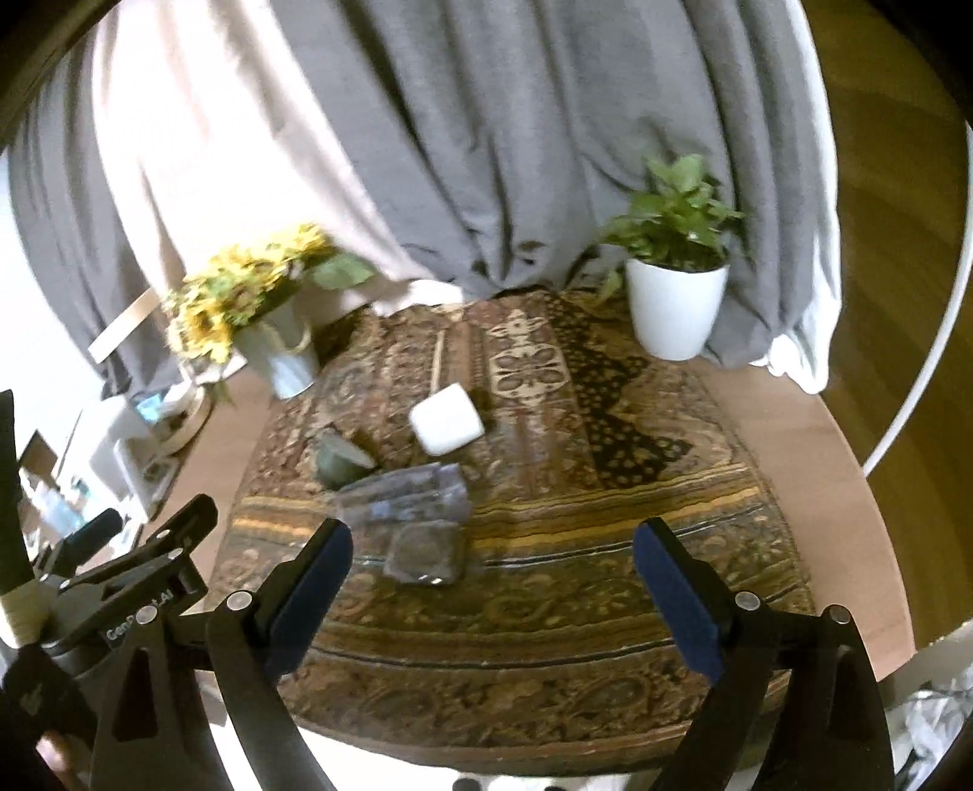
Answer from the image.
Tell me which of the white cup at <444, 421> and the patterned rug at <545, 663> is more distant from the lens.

white cup

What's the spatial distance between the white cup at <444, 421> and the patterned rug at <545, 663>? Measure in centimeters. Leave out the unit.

26.3

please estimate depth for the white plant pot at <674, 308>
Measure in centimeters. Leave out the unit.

41.4

